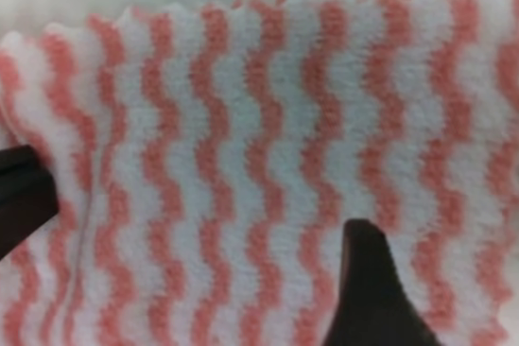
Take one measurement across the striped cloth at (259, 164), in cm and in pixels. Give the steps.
Actual span ≈ 10.0 cm
Edge pixels: (47, 164), (516, 164)
Span in pixels = 516 - 47 = 469 px
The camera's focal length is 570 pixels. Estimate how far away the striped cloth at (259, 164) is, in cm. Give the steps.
Depth = focal length · actual span / span in pixels = 570 · 10.0 / 469 = 12.2 cm
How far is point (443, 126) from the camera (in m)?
0.11
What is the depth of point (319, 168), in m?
0.12
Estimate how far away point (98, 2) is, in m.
0.14
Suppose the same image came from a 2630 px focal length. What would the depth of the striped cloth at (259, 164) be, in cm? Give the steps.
Depth = focal length · actual span / span in pixels = 2630 · 10.0 / 469 = 56.1 cm
